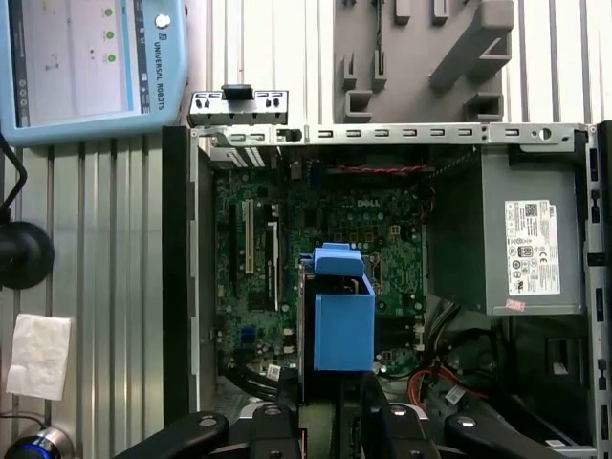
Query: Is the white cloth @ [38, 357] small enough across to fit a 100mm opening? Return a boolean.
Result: True
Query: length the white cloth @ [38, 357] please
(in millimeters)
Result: 96
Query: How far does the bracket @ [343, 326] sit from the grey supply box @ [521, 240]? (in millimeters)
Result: 246
